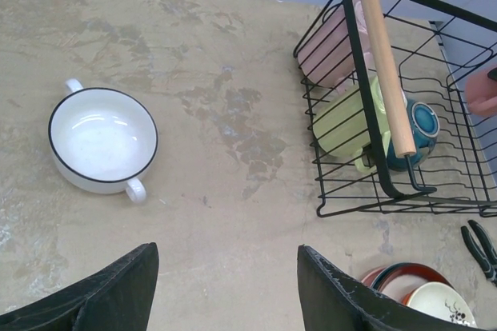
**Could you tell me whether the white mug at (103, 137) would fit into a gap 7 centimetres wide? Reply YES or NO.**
NO

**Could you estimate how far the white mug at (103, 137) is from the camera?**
It's 39.8 centimetres away.

